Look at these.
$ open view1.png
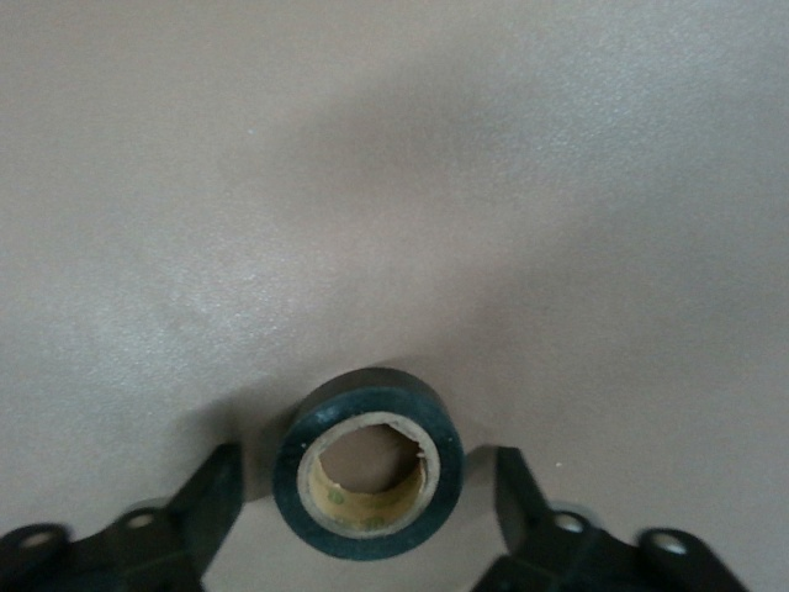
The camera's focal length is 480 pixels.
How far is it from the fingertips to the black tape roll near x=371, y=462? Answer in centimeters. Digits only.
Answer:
2.0
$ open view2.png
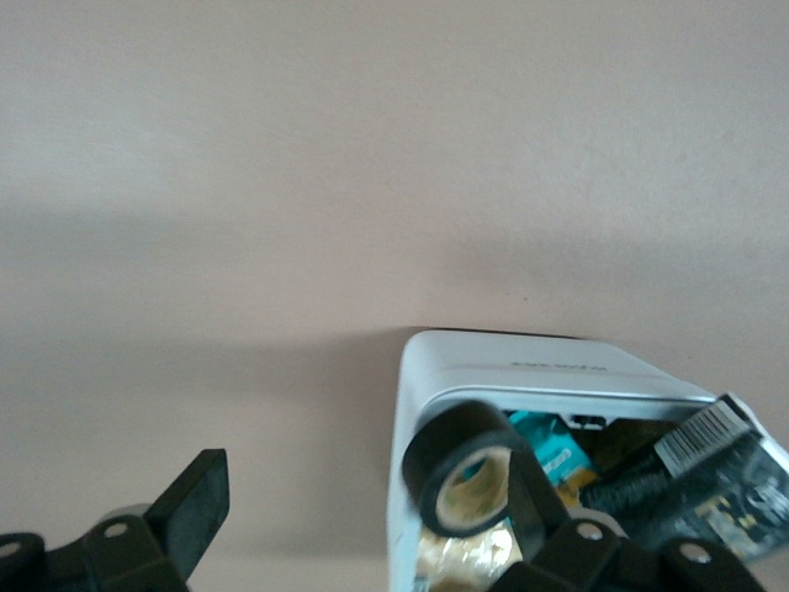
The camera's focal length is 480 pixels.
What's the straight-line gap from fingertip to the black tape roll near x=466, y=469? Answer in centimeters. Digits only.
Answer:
3.9
